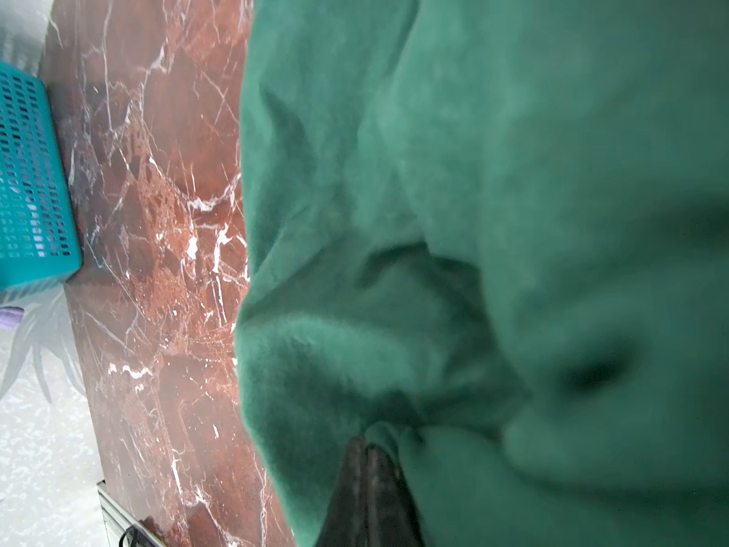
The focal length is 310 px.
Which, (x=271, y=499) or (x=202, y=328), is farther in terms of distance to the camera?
(x=202, y=328)

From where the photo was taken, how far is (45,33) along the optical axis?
0.445 meters

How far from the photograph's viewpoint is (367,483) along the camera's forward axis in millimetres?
72

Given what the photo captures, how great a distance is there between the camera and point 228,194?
8.86 inches

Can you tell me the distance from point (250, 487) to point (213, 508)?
93 millimetres

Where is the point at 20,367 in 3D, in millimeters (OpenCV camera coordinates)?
(-660, 169, 587)

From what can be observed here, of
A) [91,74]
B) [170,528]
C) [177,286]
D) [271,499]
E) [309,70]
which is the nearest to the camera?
[309,70]

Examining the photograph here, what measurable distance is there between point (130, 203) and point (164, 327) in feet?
0.439

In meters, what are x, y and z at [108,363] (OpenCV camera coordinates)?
(-0.394, 0.129, 0.472)

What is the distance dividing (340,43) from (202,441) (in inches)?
13.30

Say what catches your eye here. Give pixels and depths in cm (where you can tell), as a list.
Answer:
- crumpled dark green t-shirt [505,189]
- turquoise basket [12,166]: 42.0 cm

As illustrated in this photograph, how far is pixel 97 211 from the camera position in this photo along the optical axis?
0.409m

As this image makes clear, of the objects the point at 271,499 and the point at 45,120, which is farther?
the point at 45,120

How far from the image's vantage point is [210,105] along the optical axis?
0.224 metres

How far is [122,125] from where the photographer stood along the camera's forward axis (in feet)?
1.059

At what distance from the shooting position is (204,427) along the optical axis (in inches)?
11.74

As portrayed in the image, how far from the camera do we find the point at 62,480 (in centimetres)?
60.7

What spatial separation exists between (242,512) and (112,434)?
1.314 ft
